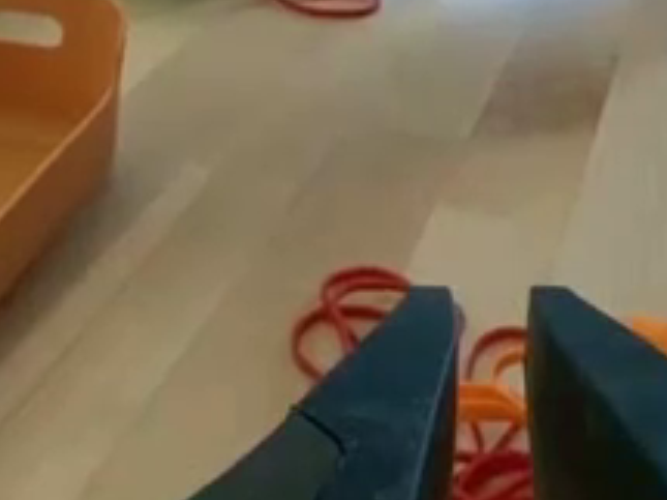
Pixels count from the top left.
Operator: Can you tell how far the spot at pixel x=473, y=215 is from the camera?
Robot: 13.8 inches
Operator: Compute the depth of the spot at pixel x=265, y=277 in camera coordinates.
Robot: 12.7 inches
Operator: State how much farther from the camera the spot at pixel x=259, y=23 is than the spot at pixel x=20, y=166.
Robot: 4.0 inches
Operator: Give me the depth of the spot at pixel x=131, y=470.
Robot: 10.3 inches
